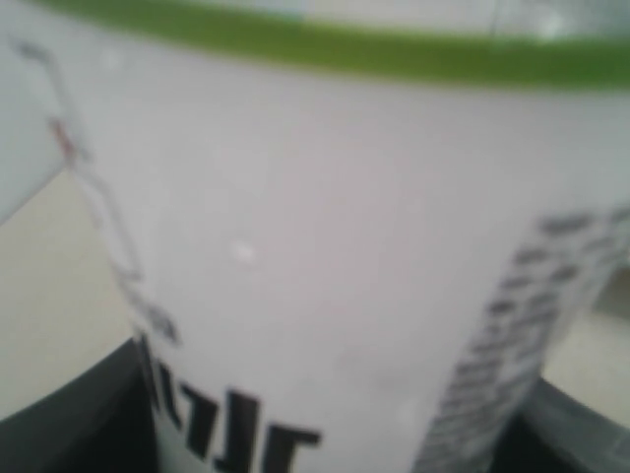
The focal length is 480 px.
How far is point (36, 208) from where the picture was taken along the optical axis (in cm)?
30.9

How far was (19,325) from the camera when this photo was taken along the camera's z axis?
23.6 cm

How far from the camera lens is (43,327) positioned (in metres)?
0.23

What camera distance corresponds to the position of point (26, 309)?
0.24 meters

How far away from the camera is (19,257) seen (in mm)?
276

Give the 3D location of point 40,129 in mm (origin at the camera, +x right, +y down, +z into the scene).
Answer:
(-178, -56, 321)

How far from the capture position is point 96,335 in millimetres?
218

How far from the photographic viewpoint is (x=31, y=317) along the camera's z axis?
0.24 m

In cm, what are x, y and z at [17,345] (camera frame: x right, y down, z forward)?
(-13.7, 6.1, 22.7)

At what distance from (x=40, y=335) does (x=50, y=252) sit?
5.9 cm

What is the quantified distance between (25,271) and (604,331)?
272 millimetres

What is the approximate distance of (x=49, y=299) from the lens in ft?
0.80

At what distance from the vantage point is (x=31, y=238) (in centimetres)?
28.6

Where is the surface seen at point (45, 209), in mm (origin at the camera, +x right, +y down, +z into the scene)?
(-166, -3, 305)
